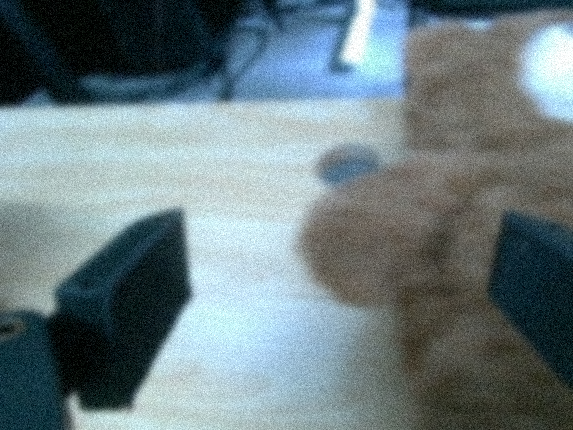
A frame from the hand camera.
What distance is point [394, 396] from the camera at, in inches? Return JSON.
{"value_in": 8}
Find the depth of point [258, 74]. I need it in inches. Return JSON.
{"value_in": 62}
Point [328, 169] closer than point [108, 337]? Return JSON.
{"value": false}
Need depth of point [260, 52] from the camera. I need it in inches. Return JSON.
{"value_in": 65}
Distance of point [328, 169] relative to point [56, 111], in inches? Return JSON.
{"value_in": 13}
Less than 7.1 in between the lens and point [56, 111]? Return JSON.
{"value": false}
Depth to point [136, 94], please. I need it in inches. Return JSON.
{"value_in": 60}
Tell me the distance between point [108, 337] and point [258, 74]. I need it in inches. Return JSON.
{"value_in": 63}
